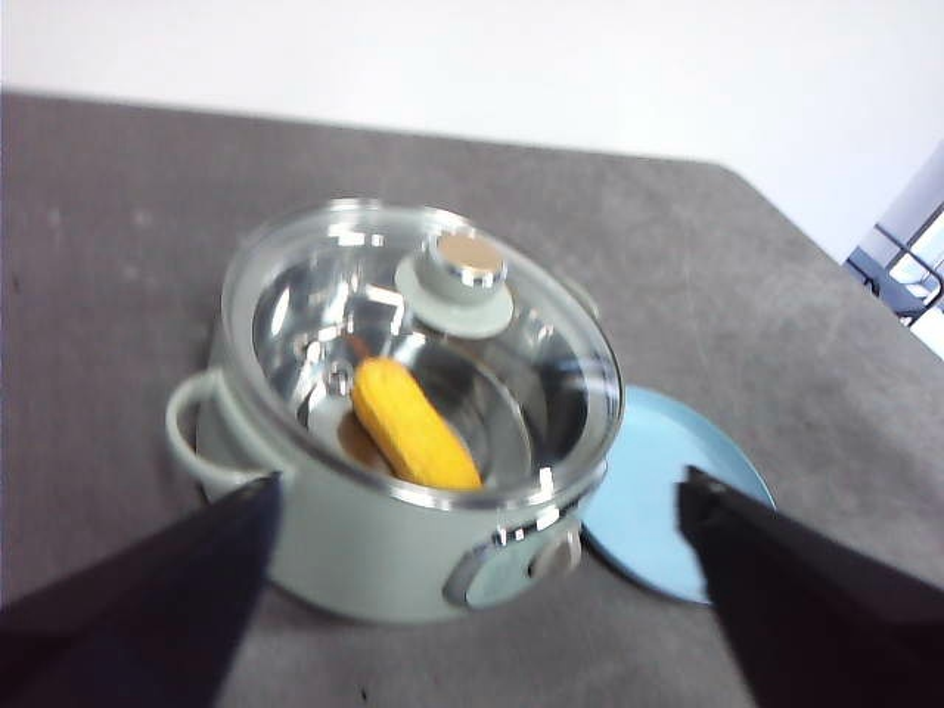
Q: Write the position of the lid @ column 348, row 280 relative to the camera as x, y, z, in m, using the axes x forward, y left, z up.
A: (0.446, 0.089, 0.049)
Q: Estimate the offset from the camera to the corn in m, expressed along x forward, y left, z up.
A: (0.401, 0.043, -0.048)
